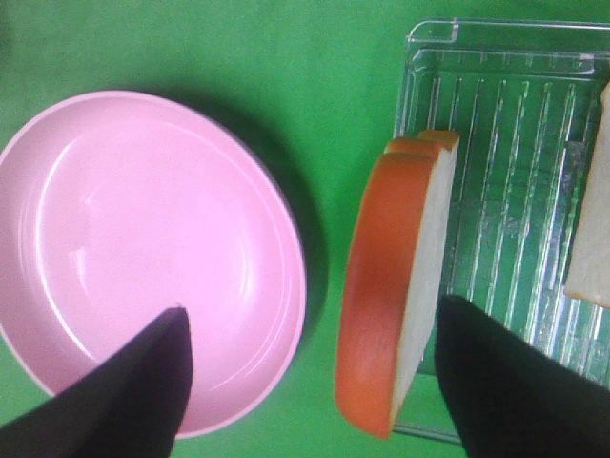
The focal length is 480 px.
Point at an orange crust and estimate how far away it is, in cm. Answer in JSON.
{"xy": [386, 233], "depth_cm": 15.2}
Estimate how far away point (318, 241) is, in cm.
29.5
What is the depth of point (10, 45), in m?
0.319
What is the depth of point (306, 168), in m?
0.289
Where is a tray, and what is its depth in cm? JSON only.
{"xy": [518, 86], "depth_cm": 25.8}
